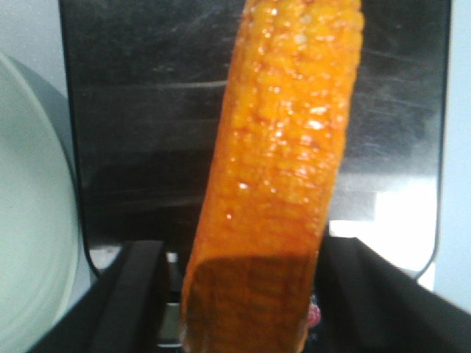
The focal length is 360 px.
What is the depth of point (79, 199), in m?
0.140
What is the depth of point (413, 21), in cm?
12.7
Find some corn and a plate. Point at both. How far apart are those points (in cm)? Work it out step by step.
Corn: at (280, 143), depth ~ 9.5 cm
Plate: at (38, 206), depth ~ 17.0 cm
Difference across the image ~ 10.6 cm
Depth difference = 17.0 - 9.5 = 7.5 cm
Distance = sqrt(difference across the image**2 + depth difference**2) = sqrt(10.6**2 + 7.5**2) = 13.0 cm
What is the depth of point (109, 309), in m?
0.083
